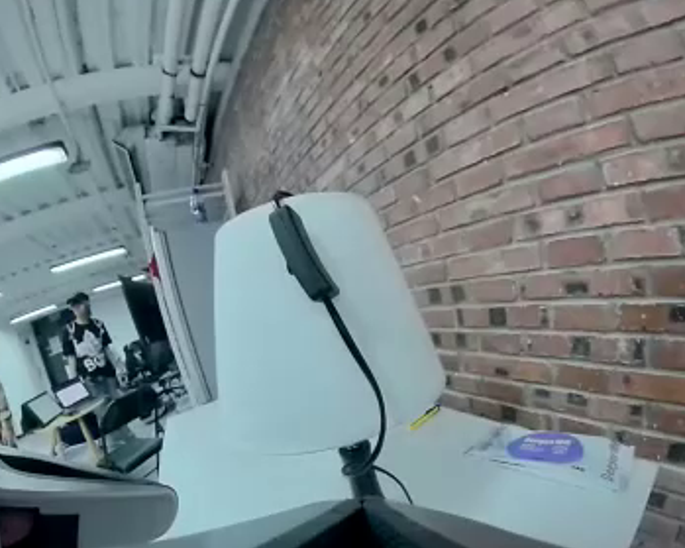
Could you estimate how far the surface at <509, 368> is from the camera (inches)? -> The estimated depth of the surface at <509, 368> from the camera is 21.8 inches.
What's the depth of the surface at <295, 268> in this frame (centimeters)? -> The camera sees the surface at <295, 268> at a depth of 17.7 centimeters.
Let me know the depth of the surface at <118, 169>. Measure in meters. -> In camera coordinates, the surface at <118, 169> has a depth of 2.657 meters.
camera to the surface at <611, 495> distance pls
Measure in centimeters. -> Measured from the camera, the surface at <611, 495> is 19.5 centimeters away.
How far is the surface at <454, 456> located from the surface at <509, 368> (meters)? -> Between the surface at <454, 456> and the surface at <509, 368>, the distance is 0.273 meters.
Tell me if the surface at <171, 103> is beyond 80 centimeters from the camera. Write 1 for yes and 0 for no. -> 1
